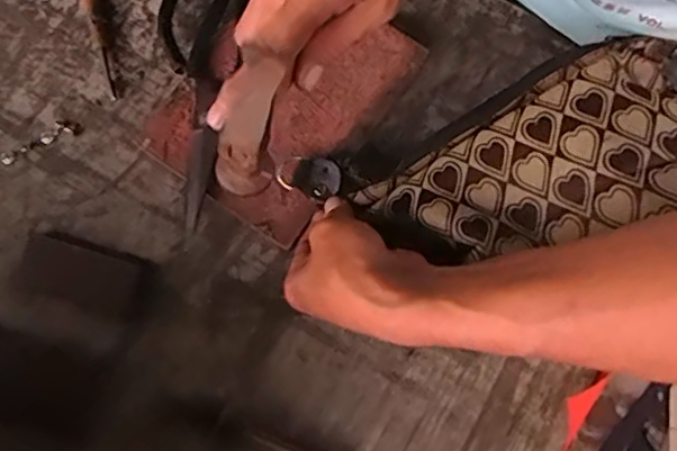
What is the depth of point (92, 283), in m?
0.445
